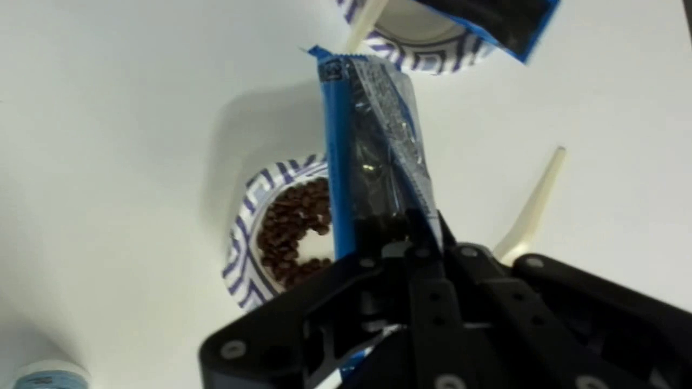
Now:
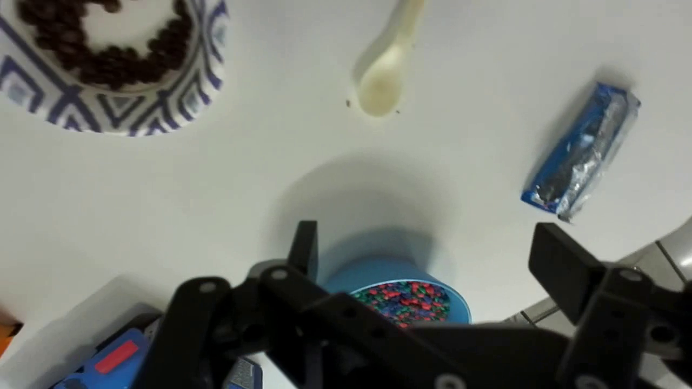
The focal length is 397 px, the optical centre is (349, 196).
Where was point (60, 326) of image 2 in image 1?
out of view
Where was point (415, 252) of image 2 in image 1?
out of view
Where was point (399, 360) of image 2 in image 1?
on the gripper
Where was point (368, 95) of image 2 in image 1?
hidden
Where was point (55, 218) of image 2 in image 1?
out of view
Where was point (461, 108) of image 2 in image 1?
hidden
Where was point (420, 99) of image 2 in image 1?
hidden
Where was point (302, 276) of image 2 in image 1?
on the gripper
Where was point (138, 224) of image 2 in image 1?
out of view
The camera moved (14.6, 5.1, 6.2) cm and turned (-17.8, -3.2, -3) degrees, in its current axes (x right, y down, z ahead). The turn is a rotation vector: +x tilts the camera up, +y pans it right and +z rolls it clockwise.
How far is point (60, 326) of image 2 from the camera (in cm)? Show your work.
Same point in image 1: out of view, so can't triangulate
Estimated depth ≈ 40.3 cm
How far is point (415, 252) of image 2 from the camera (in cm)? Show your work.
Same point in image 1: out of view, so can't triangulate
Estimated depth ≈ 43.8 cm
